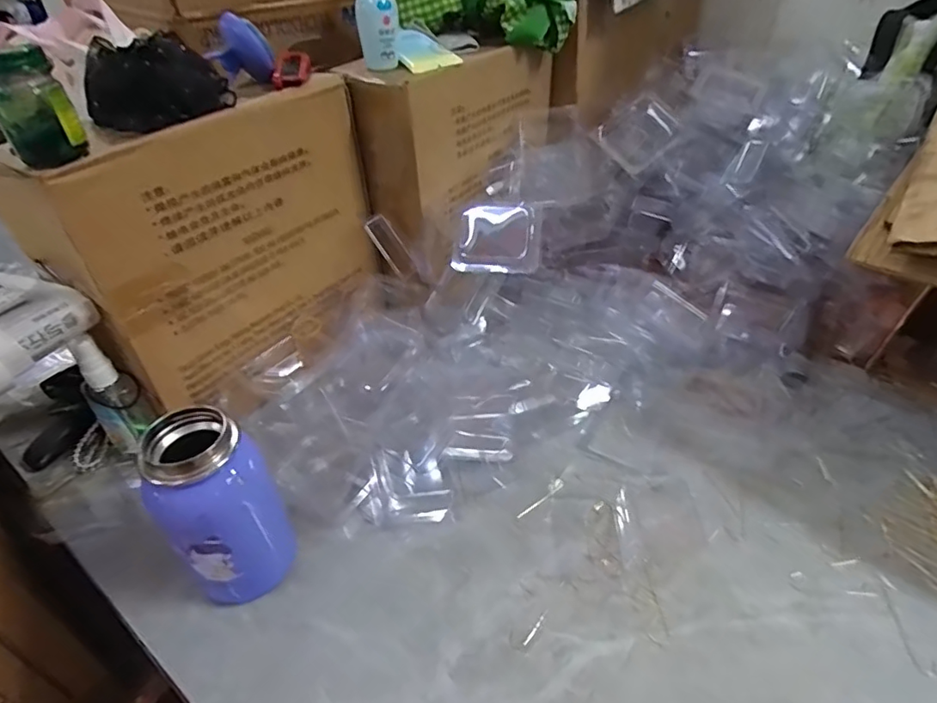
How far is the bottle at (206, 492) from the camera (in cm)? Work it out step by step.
Opposite edges: (159, 418), (278, 584)
Real size ≈ 14.0 cm
Size in the image = √((278 - 159)² + (584 - 418)²) = 204 px
Focal length ≈ 550 px
Depth = focal length × real size / size in the image = 550 × 14.0 / 204 = 37.7 cm
